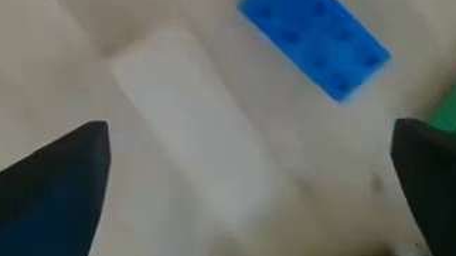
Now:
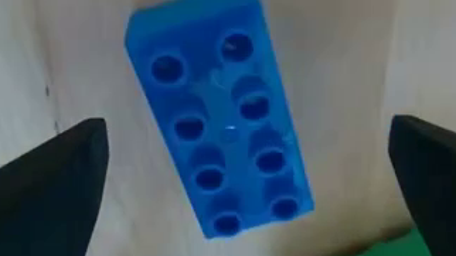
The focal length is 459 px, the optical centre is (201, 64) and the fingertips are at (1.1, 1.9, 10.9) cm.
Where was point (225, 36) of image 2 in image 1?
out of view
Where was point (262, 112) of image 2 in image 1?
[323, 9]
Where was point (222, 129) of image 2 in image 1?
[309, 30]
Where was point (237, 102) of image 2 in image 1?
[307, 11]
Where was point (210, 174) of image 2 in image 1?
[315, 55]
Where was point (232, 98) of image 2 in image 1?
[304, 10]
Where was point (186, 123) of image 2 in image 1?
[287, 34]
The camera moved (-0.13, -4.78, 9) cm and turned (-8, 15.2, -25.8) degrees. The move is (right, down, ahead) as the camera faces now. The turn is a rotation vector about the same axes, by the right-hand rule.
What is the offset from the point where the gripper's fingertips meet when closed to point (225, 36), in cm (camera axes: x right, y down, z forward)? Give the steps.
Match in image 1: out of view, so can't triangulate
Depth by eye ≈ 10.0 cm
Right of the camera = (x - centre x) * depth / focal length = (225 - 201) * 10.0 / 459 = 0.5 cm
Down from the camera = (y - centre y) * depth / focal length = (36 - 64) * 10.0 / 459 = -0.6 cm
From the fingertips = (right, down, depth) - fingertips = (0.5, -0.6, 10.0) - (1.1, 1.9, 10.9) = (-0.6, -2.5, -0.9) cm
Is that point where the fingertips would close? no
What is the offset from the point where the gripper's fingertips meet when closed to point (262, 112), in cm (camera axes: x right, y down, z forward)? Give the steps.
Match in image 1: (323, 9)
Lens distortion: small
Corrected for the turn = (323, 9) rotated by (8, -15.2, 25.8) degrees = (229, -21)
Shift in y = -21 - 112 = -133 px
Pixels from centre = -21 - 64 = -85 px
Depth = (focal length * move down - pixels from centre * move ahead) / shift = (459 * (-4.78) - (-85) * 9) / (-133) = (-2194.02 - (-765)) / (-133) = -1429.02 / (-133) = 10.7 cm
Right of the camera = (x - centre x) * depth / focal length = (262 - 201) * 10.7 / 459 = 1.4 cm
Down from the camera = (y - centre y) * depth / focal length = (112 - 64) * 10.7 / 459 = 1.1 cm
From the fingertips = (right, down, depth) - fingertips = (1.4, 1.1, 10.7) - (1.1, 1.9, 10.9) = (0.3, -0.8, -0.2) cm
Is that point where the fingertips would close? yes
